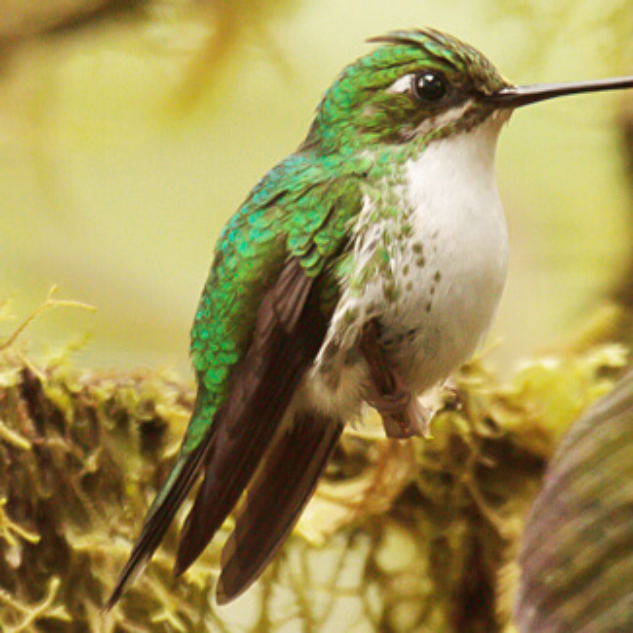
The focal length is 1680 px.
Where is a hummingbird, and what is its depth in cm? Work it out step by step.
Location: (343, 291)
Opposite edges: (110, 606), (480, 53)
Span in pixels = sqrt((480 - 110)^2 + (606 - 53)^2) = 665 px
True span ≈ 7.0 cm
Distance = focal length * true span / span in pixels = 1680 * 7.0 / 665 = 17.7 cm
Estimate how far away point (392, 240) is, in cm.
17.4
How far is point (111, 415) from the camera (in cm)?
22.5
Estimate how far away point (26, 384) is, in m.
0.21
